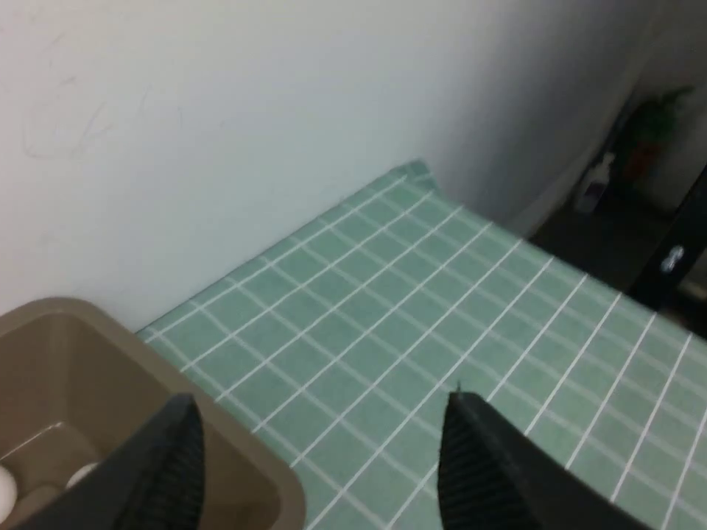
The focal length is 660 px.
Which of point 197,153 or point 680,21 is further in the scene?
point 680,21

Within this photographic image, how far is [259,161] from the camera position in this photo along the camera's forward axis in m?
0.530

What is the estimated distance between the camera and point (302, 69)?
50.0 centimetres

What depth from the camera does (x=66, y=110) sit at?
358 mm

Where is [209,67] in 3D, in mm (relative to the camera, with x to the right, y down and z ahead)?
(-92, -127, 423)

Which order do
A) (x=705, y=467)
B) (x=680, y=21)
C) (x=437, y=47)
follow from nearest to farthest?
(x=705, y=467), (x=437, y=47), (x=680, y=21)

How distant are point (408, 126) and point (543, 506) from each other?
2.119ft

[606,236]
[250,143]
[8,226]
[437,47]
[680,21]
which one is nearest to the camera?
[8,226]

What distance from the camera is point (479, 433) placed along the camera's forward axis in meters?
0.099

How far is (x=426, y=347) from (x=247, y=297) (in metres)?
0.166

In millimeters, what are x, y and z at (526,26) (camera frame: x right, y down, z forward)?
(197, -273, 781)

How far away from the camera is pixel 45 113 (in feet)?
1.142

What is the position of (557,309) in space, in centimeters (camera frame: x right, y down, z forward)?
(20.3, 4.5, 68.2)

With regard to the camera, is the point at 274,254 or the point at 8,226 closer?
the point at 8,226

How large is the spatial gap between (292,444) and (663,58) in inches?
68.11

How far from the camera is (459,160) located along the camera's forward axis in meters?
0.877

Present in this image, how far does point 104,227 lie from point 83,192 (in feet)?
0.131

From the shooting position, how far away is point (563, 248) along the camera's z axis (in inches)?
77.08

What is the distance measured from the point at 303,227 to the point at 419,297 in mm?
136

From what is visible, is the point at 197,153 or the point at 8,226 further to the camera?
the point at 197,153

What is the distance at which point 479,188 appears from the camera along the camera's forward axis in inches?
40.37

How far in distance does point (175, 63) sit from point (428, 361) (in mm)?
328

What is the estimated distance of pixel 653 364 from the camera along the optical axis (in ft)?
2.157
